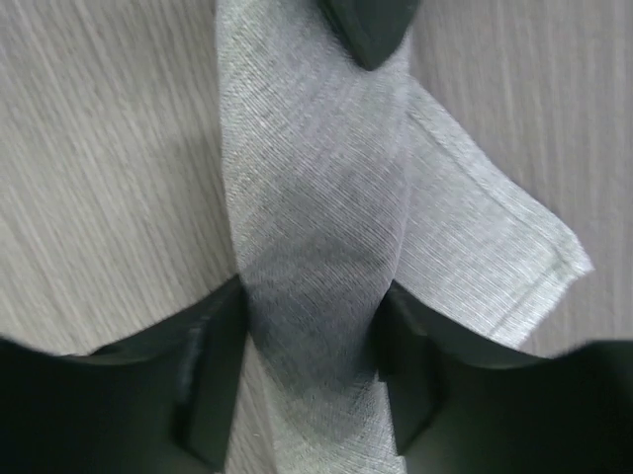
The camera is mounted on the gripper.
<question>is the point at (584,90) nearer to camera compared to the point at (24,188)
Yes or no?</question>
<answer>No.</answer>
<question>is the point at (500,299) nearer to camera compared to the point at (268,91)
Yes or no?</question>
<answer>No.</answer>
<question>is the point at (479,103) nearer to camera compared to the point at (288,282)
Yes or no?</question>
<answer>No.</answer>
